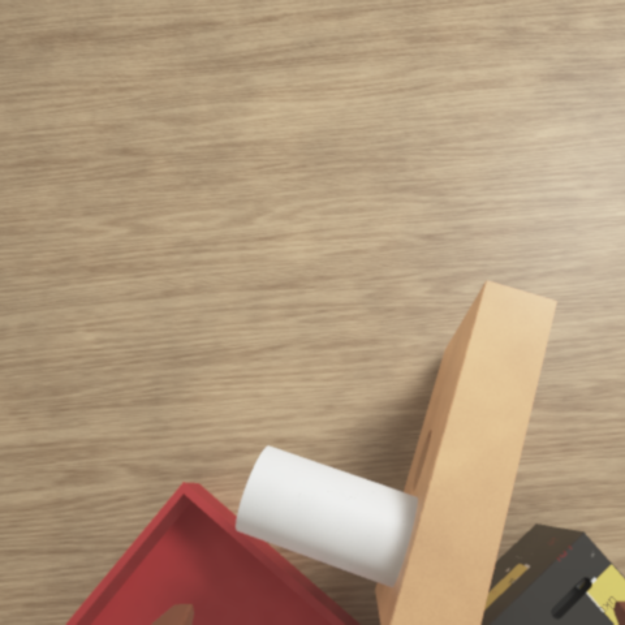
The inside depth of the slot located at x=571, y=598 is 8 mm.
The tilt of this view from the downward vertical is 18°.
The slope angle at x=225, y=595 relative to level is 0°.
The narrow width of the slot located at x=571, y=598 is 5 mm.
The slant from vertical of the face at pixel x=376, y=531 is 88°.
